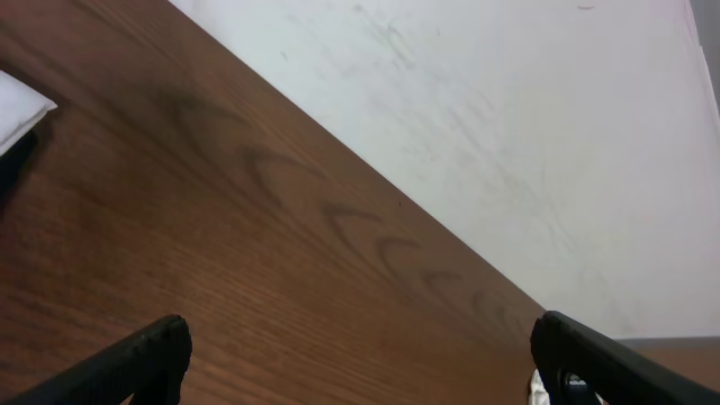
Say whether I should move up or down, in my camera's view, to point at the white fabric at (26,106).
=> up
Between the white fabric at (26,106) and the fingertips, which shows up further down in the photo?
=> The fingertips.
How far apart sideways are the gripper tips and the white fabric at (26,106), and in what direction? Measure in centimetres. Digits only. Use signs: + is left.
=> 18.8
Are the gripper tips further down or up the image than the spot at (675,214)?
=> Down.
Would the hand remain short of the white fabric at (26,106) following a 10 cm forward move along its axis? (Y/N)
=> Y.
